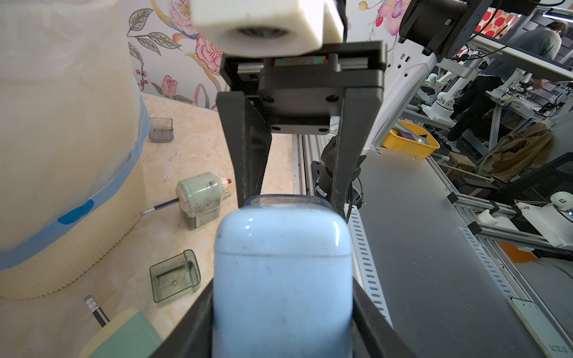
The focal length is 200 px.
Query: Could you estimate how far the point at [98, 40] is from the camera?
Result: 17.6 cm
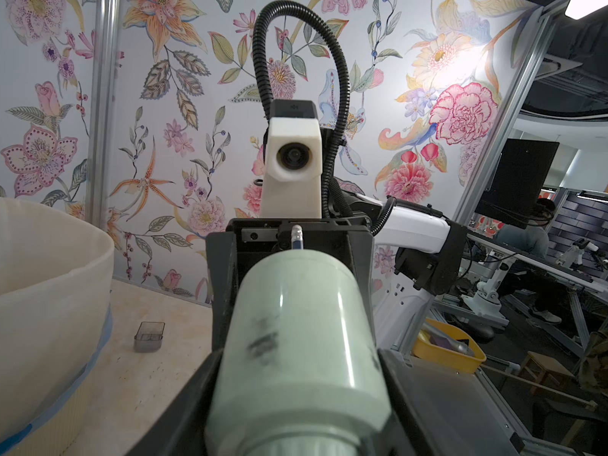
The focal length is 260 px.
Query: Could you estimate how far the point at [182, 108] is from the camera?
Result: 69.6 cm
